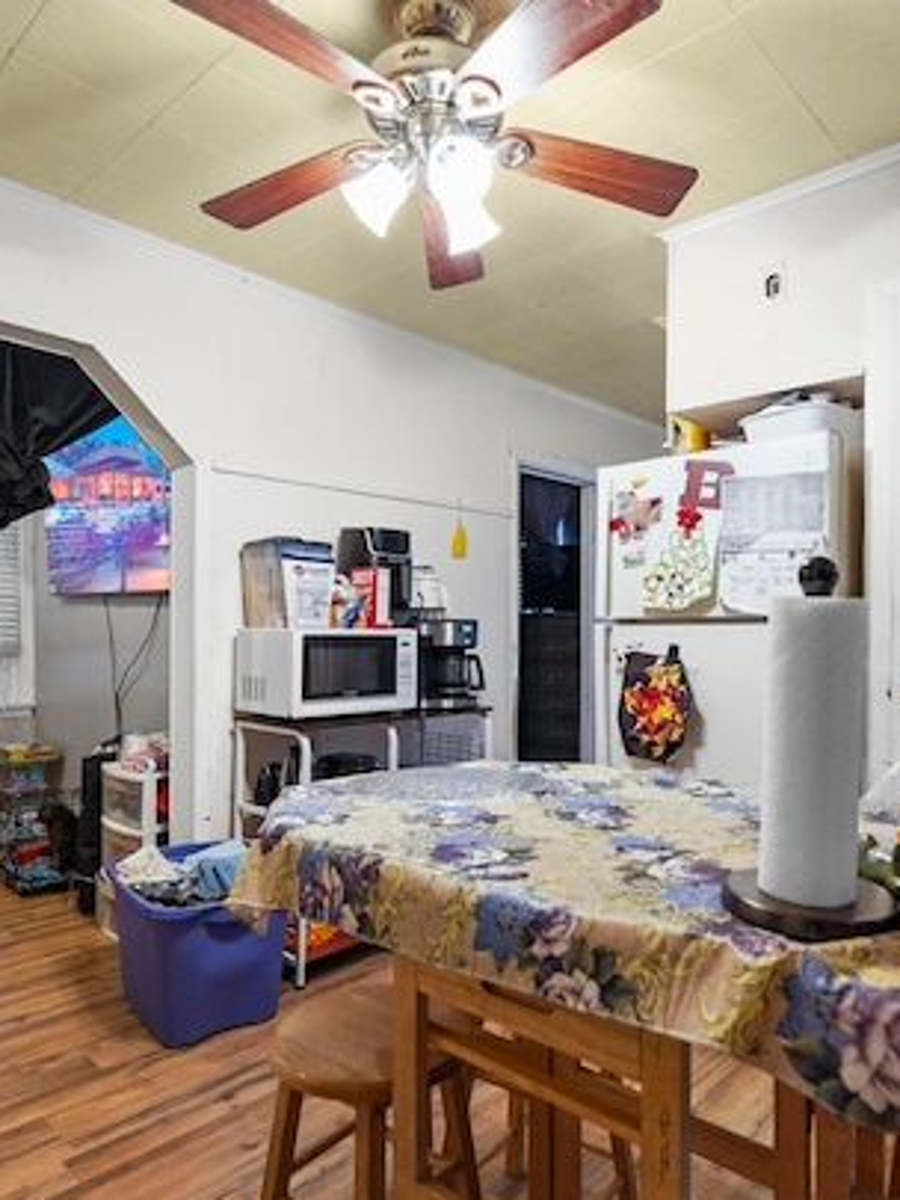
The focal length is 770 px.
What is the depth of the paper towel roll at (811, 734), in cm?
73.3
